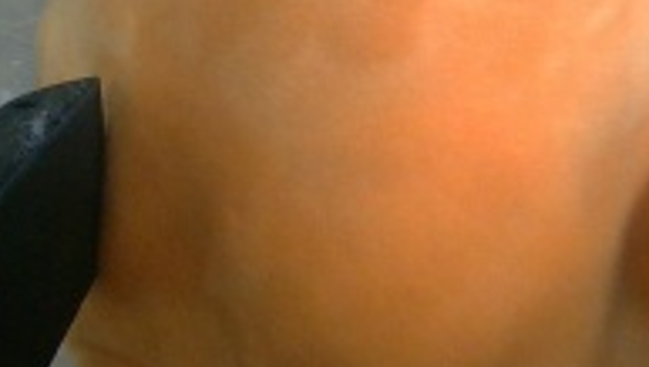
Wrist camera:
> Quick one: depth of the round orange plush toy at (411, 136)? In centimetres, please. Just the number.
8.4
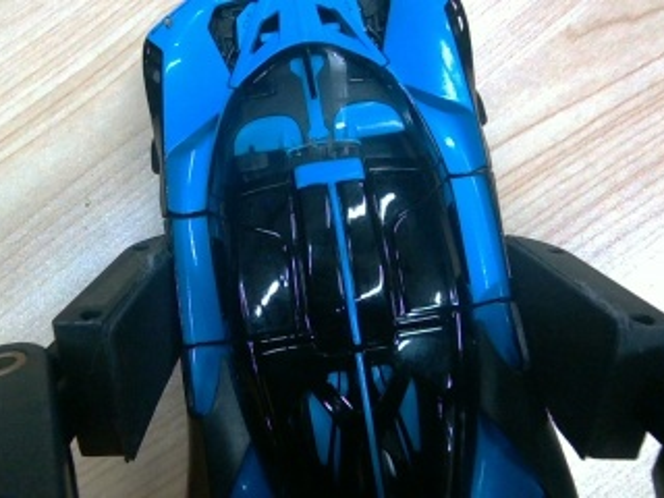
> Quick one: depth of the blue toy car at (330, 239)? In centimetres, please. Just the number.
7.1
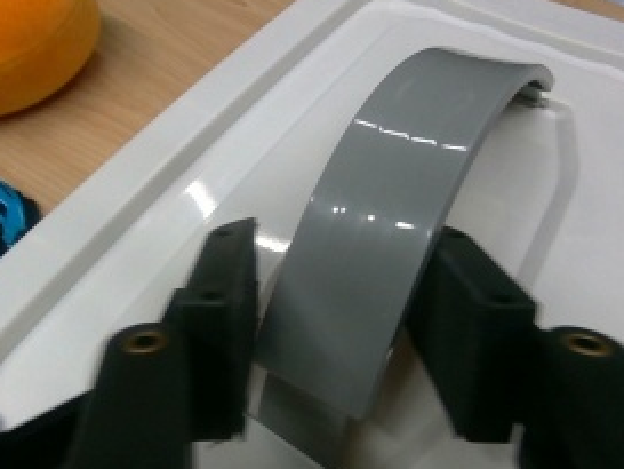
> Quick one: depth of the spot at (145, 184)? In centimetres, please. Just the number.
14.5
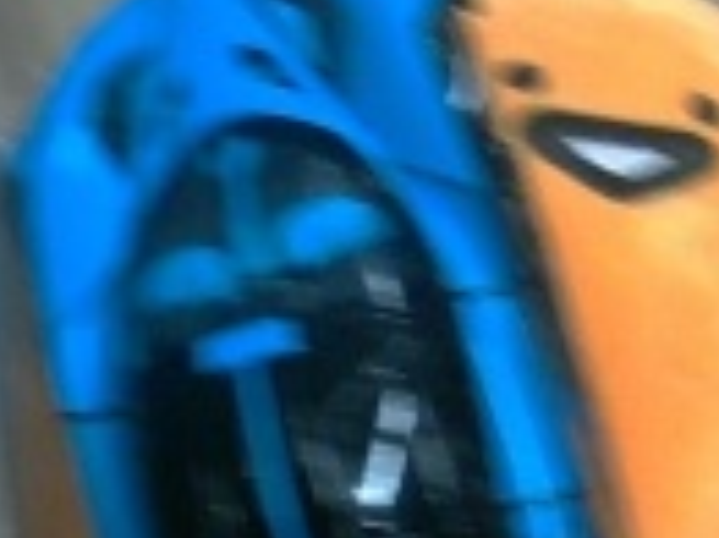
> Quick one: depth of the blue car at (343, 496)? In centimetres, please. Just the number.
13.4
